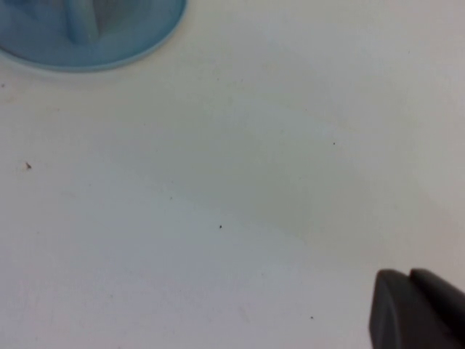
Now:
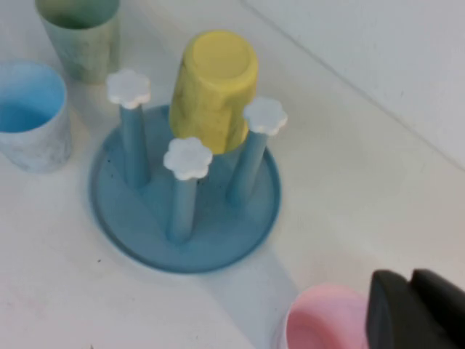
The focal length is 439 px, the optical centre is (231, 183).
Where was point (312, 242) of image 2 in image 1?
[234, 16]
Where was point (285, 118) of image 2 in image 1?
out of view
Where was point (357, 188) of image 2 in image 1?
out of view
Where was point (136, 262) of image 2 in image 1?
[48, 76]
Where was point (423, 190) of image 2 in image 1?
out of view
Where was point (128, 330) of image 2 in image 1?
[66, 137]
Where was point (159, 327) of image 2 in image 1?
[100, 126]
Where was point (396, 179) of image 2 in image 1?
out of view
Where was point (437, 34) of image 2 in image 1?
out of view
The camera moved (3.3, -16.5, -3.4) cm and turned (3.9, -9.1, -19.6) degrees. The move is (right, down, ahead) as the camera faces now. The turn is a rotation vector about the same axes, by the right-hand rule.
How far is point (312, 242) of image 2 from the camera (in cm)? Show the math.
Same point in image 1: (234, 16)
Lens distortion: small
Corrected for the turn = (234, 16) rotated by (-3.9, 9.1, 19.6) degrees = (354, 68)
Shift in y = 68 − 242 = -174 px
Pixels from centre = 68 − 183 = -115 px
Depth = (focal length × move down − pixels from centre × move ahead) ÷ shift = (439 × (-16.5) − (-115) × (-3.4)) ÷ (-174) = (-7243.5 − 391) ÷ (-174) = -7634.5 ÷ (-174) = 43.9 cm
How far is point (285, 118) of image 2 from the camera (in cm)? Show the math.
Same point in image 1: out of view, so can't triangulate
Estimated depth ≈ 32.7 cm
